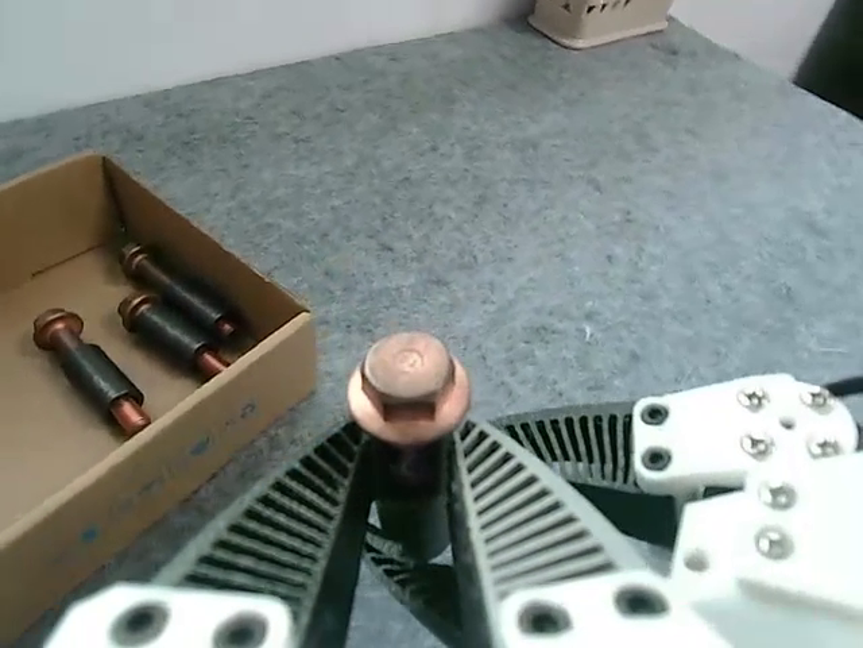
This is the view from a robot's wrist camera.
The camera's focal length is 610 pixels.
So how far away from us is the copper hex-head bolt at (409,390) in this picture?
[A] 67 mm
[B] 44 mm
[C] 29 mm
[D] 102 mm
[D] 102 mm
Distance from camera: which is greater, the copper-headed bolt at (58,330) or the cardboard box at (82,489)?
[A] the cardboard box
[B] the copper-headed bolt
[B] the copper-headed bolt
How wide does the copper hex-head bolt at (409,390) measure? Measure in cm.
1.9 cm
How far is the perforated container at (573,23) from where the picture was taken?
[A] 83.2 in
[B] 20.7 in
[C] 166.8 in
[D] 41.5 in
[B] 20.7 in
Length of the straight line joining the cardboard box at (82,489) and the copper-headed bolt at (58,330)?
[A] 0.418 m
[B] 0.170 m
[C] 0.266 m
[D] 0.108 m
[D] 0.108 m
